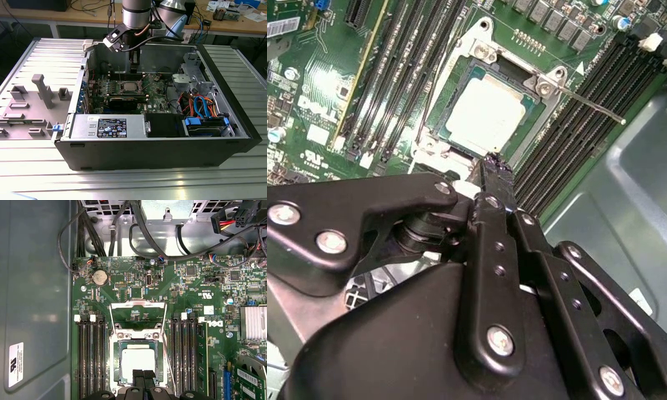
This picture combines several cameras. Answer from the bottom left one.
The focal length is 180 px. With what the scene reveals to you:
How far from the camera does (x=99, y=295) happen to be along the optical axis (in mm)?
245

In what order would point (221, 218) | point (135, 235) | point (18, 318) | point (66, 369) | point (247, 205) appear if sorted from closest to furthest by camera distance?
point (18, 318)
point (247, 205)
point (221, 218)
point (66, 369)
point (135, 235)

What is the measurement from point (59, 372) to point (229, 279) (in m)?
0.246

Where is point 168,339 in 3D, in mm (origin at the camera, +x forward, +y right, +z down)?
(239, 46, 52)

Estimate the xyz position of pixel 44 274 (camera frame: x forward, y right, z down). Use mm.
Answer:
(177, -90, -26)

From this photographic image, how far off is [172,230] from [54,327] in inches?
8.11

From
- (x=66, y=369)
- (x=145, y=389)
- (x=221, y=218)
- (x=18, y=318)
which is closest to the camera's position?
(x=145, y=389)

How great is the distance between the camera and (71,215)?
0.244m

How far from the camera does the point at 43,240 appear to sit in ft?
0.581

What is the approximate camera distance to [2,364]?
4.72 inches

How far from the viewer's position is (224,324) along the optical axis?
9.42 inches

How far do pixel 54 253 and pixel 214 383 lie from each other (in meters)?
0.250

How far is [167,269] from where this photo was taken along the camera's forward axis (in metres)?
0.246

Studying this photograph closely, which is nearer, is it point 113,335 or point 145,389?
point 145,389

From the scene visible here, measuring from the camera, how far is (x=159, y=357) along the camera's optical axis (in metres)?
0.236

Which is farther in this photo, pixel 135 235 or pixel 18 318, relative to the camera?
pixel 135 235

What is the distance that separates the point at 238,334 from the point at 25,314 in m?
0.248

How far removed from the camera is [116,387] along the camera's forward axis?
234 millimetres

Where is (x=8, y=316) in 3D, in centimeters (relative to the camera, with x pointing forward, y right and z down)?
(12.6, -9.0, 1.2)

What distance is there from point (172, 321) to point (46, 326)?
150 mm

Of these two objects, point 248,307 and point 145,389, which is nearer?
point 145,389

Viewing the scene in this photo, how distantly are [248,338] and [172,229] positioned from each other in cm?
17.9

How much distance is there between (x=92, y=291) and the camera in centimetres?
24.6
